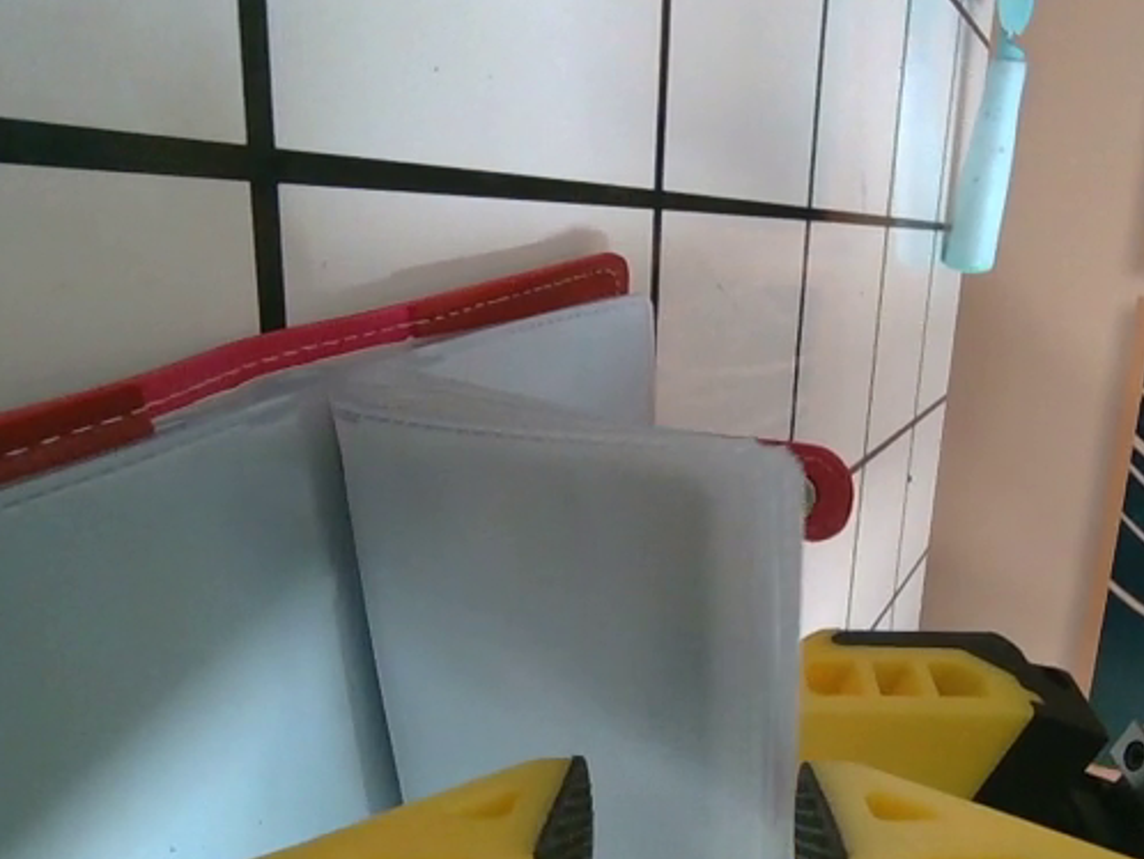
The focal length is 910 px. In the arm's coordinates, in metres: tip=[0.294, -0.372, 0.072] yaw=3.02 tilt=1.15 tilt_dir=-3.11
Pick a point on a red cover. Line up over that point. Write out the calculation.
Red cover: at (28, 442)
Going straight down, the gripper lands at: (313, 686)
Offset right in the picture: about -0.024 m
Offset up in the picture: about 0.038 m
Picture right, in the arm's axes = (cos(yaw), sin(yaw)) = (cos(3.02), sin(3.02)) = (-0.993, 0.121)
Picture up, in the arm's axes = (-sin(yaw), cos(yaw)) = (-0.121, -0.993)
Move = offset right * picture right + offset up * picture up = -0.024 * (-0.993, 0.121) + 0.038 * (-0.121, -0.993) = (0.019, -0.041) m
New position = tip + move = (0.294, -0.372) + (0.019, -0.041) = (0.313, -0.413) m
Length of the move = sqrt(0.019^2 + (-0.041)^2) = 0.045 m
Already lined up (within 0.02 m)? 0.045 >= 0.02, so no
